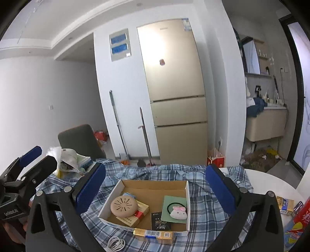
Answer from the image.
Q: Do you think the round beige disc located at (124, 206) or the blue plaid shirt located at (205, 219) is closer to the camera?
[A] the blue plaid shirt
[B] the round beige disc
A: [A]
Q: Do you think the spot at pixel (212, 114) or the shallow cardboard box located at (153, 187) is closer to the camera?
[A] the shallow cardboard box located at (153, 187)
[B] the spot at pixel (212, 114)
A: [A]
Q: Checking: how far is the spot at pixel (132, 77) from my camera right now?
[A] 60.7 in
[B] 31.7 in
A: [A]
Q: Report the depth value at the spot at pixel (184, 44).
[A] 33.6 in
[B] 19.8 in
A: [A]
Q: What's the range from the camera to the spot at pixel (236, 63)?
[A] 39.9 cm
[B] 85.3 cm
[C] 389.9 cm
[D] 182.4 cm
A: [B]
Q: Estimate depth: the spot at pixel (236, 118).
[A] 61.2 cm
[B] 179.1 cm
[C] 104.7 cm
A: [C]
